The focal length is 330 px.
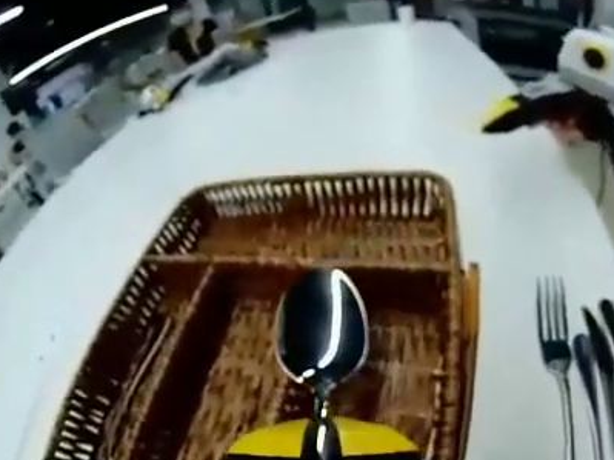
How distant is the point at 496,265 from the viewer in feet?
0.757

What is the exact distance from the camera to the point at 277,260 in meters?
0.224

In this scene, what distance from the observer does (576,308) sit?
0.181 metres

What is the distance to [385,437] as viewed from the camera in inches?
3.22

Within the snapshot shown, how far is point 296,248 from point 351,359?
16.4 cm

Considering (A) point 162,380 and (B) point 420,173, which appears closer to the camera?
(A) point 162,380

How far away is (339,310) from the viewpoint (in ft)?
0.498

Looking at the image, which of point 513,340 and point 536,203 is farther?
point 536,203

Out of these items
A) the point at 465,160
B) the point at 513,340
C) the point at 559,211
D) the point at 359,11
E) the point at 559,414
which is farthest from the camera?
the point at 359,11

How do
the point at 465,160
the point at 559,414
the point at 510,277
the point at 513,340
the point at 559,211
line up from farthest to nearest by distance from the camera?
the point at 465,160
the point at 559,211
the point at 510,277
the point at 513,340
the point at 559,414

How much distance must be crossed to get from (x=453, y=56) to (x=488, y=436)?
0.841 meters

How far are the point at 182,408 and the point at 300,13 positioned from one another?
71.32 inches

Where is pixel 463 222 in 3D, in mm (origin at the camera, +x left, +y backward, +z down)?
(-142, -273, -11)

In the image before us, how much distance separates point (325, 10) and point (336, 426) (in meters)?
4.407

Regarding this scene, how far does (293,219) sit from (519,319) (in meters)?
0.222

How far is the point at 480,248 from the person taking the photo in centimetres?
24.7

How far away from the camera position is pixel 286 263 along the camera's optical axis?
221mm

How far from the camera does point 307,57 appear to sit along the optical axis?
36.74 inches

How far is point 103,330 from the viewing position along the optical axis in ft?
0.731

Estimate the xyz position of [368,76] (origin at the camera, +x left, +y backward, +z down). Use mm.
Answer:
(-129, -640, -335)

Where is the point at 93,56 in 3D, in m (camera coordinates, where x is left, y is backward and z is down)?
(2.363, -2.729, -2.098)

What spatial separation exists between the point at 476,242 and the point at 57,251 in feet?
2.087
